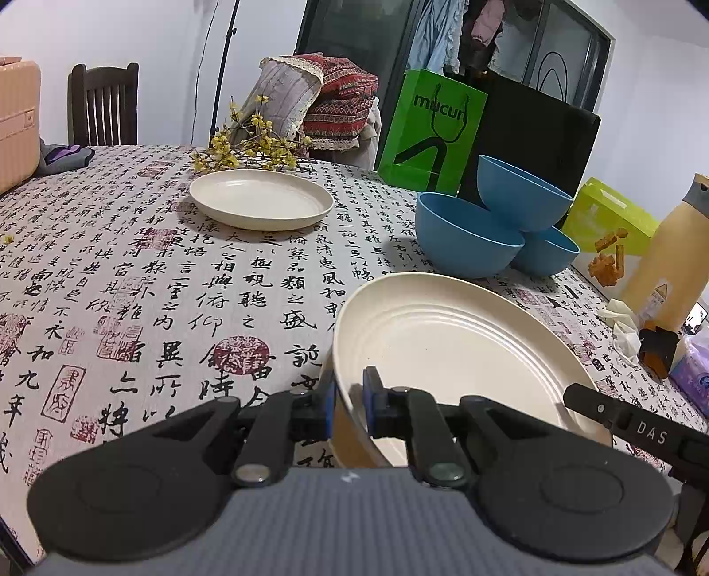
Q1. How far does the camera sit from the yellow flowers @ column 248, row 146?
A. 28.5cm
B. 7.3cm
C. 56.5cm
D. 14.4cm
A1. C.

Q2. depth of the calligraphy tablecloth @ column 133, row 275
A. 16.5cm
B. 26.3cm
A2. B.

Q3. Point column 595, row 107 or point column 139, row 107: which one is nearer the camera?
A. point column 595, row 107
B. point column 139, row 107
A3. B.

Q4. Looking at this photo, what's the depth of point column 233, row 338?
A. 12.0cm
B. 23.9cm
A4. B.

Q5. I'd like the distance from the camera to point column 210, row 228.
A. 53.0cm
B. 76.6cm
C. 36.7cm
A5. C.

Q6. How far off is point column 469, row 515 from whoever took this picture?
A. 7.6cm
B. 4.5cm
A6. B.

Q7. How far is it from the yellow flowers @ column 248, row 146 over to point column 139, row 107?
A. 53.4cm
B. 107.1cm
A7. B.

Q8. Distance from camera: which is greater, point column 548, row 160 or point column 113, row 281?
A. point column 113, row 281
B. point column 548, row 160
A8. B.

